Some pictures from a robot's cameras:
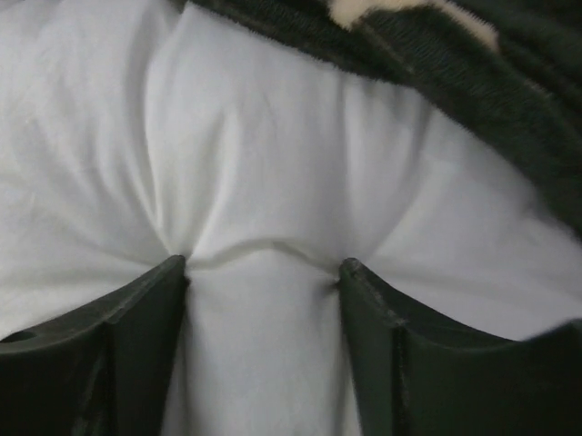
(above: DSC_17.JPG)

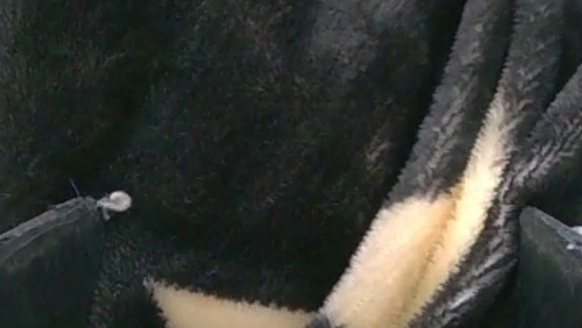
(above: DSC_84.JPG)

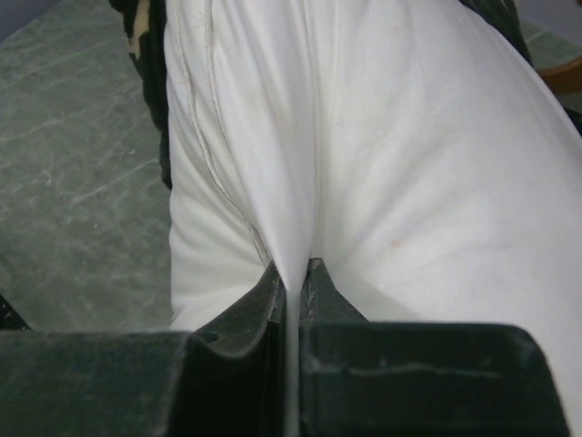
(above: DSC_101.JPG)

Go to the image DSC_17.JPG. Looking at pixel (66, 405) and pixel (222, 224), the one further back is pixel (222, 224).
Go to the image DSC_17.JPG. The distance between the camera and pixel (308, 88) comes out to 15.6 cm.
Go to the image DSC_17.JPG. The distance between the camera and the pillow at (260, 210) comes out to 13.7 cm.
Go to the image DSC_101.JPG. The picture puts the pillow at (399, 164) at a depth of 15.1 cm.
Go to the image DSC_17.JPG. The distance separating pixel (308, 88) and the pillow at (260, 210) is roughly 5.5 cm.
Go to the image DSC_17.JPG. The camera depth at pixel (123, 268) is 13.5 cm.
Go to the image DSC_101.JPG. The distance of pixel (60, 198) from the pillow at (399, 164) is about 46.9 cm.
